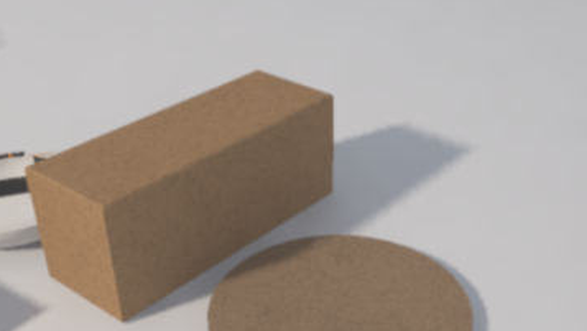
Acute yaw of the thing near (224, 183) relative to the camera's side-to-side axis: 49°
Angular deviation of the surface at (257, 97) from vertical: 90°
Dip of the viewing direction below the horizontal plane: 28°
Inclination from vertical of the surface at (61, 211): 0°
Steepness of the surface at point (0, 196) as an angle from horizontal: 0°
